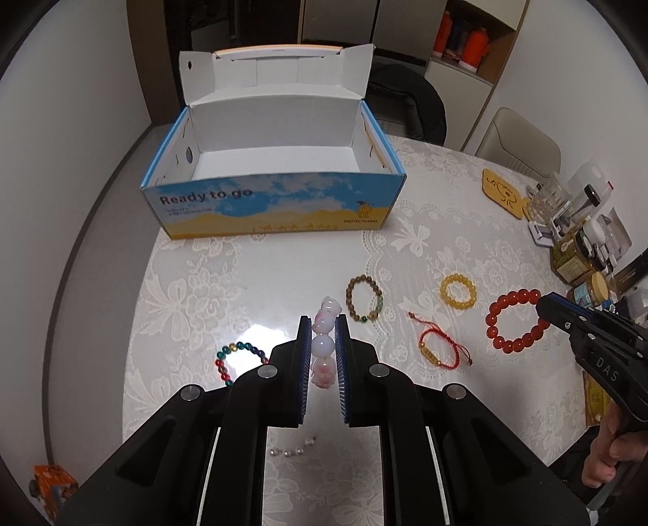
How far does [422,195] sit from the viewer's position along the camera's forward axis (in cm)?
44.6

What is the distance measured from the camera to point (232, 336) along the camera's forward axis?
0.288 metres

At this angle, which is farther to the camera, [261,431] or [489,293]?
[489,293]

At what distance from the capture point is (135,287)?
1.041 m

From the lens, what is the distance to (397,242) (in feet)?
1.256

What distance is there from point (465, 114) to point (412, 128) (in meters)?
1.086

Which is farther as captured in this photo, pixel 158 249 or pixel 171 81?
pixel 171 81

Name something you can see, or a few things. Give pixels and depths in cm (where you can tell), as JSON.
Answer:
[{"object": "brown bracelet", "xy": [363, 297]}, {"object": "open blue-and-yellow box", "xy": [275, 202], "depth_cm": 30.7}, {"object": "pale pink bead bracelet", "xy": [322, 348]}, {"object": "full ring", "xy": [514, 319]}]

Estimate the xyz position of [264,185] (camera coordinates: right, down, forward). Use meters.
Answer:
(-0.067, -0.094, 0.277)

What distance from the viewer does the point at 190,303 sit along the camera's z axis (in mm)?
300

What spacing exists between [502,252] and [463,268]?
0.433 feet

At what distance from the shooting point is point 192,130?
0.385 metres

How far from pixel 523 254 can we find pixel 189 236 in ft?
2.130

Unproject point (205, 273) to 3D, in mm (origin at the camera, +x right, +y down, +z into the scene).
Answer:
(-162, 11, 324)

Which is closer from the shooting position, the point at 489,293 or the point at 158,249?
the point at 158,249

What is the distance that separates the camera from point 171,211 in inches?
11.22

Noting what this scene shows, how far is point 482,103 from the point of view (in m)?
1.064
